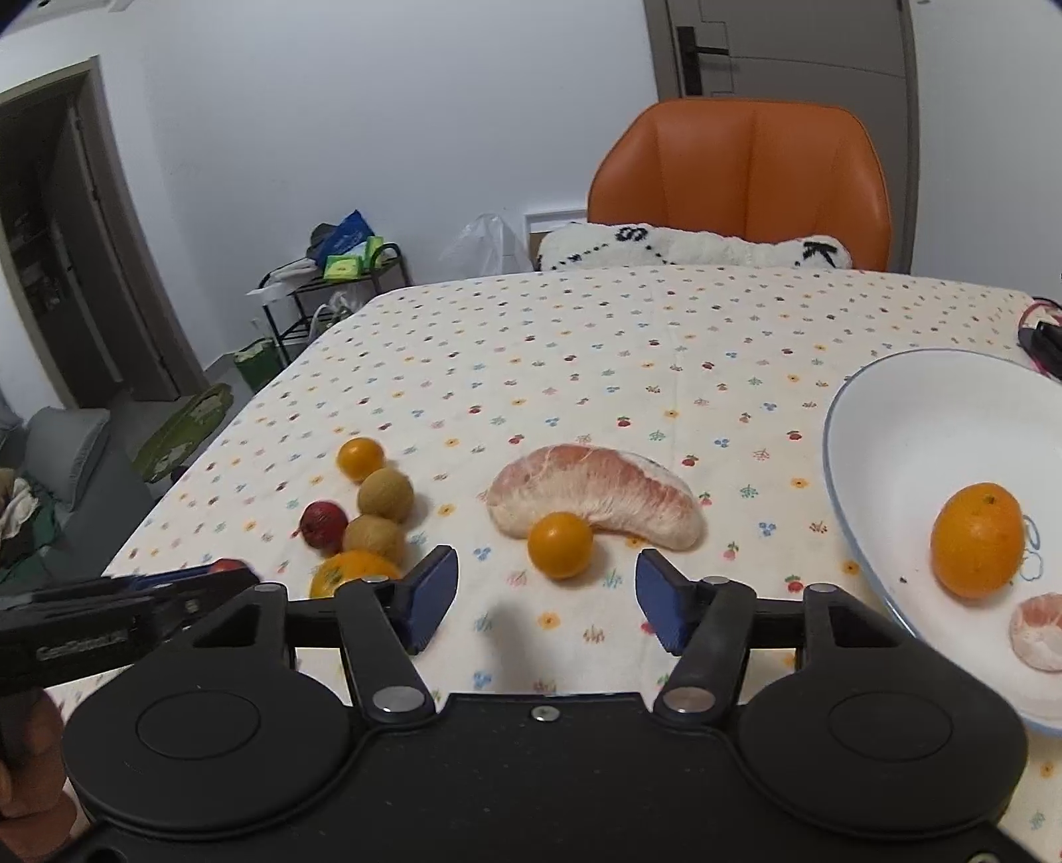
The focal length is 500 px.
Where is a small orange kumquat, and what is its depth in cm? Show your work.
Location: (559, 545)
Edge pixels: (560, 512), (560, 581)
Apparent span = 581 − 512 = 69 px
Real span ≈ 2.6 cm
Distance = focal length × real span ÷ apparent span = 500 × 2.6 ÷ 69 = 18.8 cm
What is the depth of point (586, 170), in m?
1.446
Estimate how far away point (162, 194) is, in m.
1.714
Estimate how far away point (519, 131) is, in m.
1.398
